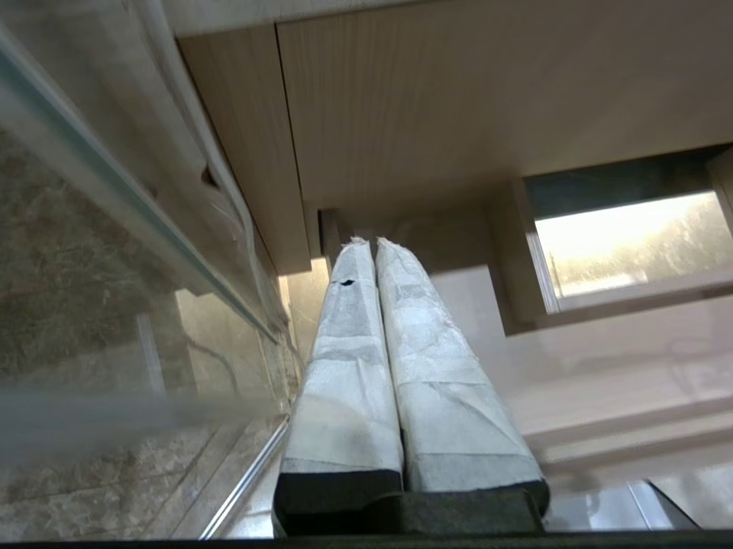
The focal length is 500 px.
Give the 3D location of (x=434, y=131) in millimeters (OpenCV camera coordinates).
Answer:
(59, -128, 455)

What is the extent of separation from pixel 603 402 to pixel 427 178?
1.526 feet

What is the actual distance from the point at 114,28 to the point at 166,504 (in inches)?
36.15

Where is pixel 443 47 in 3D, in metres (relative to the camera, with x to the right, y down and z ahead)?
(0.051, -0.153, 0.342)

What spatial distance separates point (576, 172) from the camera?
0.888 meters

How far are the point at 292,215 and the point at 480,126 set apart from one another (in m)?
0.234

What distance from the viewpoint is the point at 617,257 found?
0.852 m

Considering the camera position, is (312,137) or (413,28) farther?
(312,137)

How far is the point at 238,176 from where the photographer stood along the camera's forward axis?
456mm

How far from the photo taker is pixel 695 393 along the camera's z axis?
0.785m

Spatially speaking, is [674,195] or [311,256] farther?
[674,195]

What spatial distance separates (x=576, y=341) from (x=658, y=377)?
0.130m

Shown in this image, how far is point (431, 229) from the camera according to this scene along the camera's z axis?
0.813 meters

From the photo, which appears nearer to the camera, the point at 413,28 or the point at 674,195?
the point at 413,28

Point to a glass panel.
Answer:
[69, 152]

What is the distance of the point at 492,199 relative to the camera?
2.550 feet

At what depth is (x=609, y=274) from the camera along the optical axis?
841 millimetres

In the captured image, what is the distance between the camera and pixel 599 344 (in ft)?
2.598
